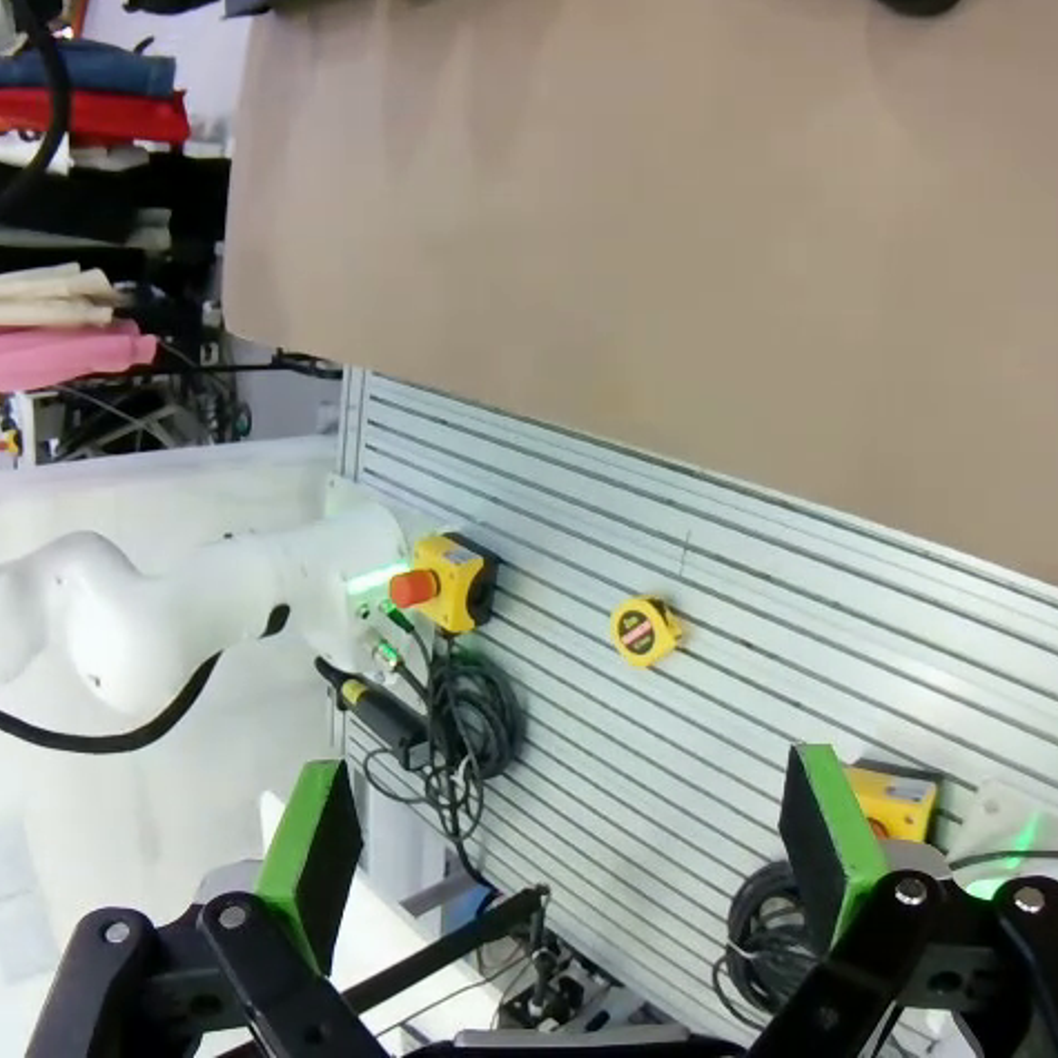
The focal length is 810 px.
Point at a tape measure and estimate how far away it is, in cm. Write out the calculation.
Pixel: (642, 624)
Edge pixels: (626, 602), (661, 656)
Size in pixels = √((661 - 626)² + (656 - 602)²) = 64 px
Physical size ≈ 5.6 cm
Distance from the camera = focal length × physical size / size in pixels = 810 × 5.6 / 64 = 70.9 cm
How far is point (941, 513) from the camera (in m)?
0.386
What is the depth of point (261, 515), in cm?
196.1
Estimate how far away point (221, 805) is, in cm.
204.7
